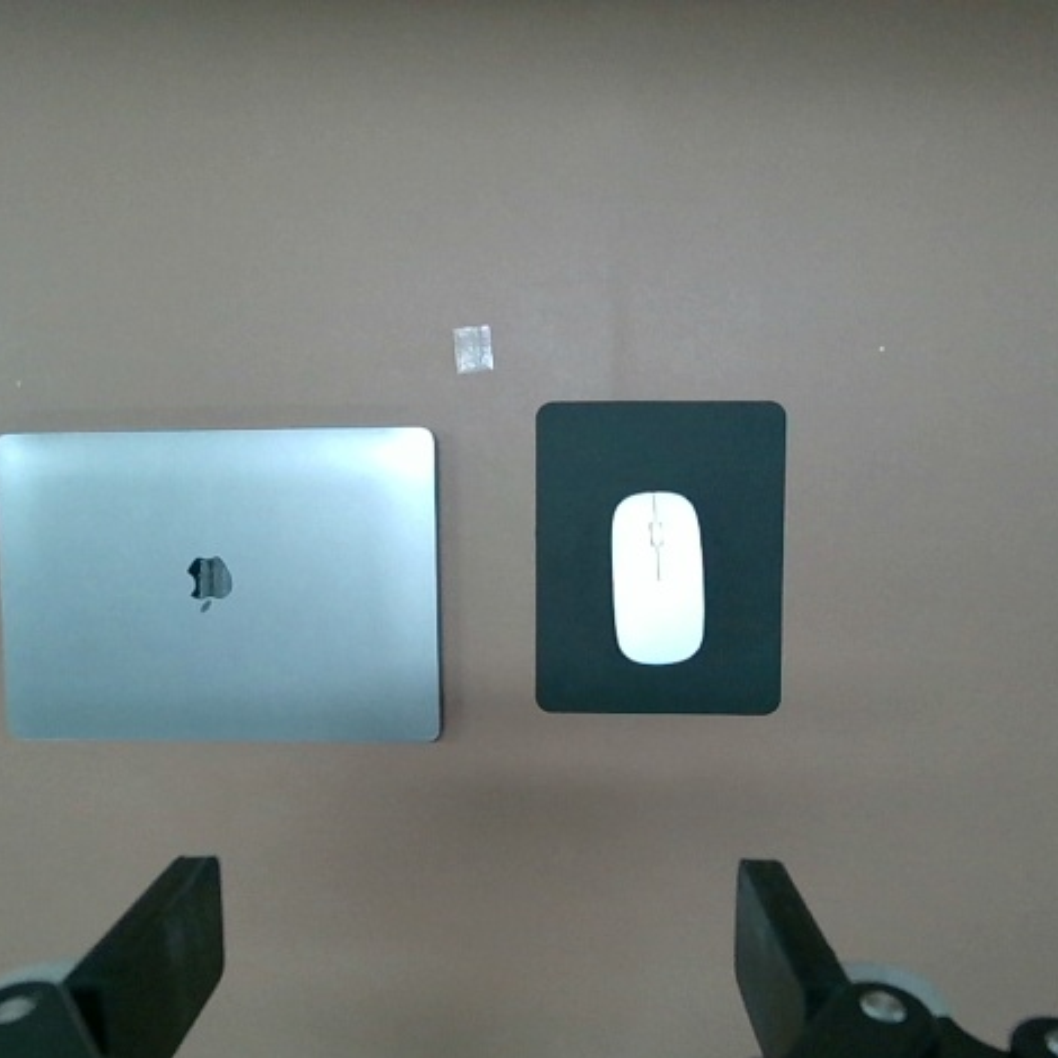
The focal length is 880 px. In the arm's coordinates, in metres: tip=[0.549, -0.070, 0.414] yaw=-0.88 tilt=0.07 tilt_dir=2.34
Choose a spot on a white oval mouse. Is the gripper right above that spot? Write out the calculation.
White oval mouse: pixel (658, 577)
Going straight down, the gripper lands at: (564, 584)
Gap right in the image: about 0.061 m
Gap up in the image: about 0.005 m
Image right, in the arm's axes = (cos(yaw), sin(yaw)) = (cos(-0.88), sin(-0.88)) = (0.637, -0.771)
Image up, in the arm's axes = (-sin(yaw), cos(yaw)) = (0.771, 0.637)
Move = gap right * image right + gap up * image up = 0.061 * (0.637, -0.771) + 0.005 * (0.771, 0.637) = (0.043, -0.044) m
Goal = tip + move = (0.549, -0.070) + (0.043, -0.044) = (0.592, -0.114) m
Length of the move = sqrt(0.043^2 + (-0.044)^2) = 0.062 m
Lined up (within 0.02 m)? 0.062 >= 0.02, so no
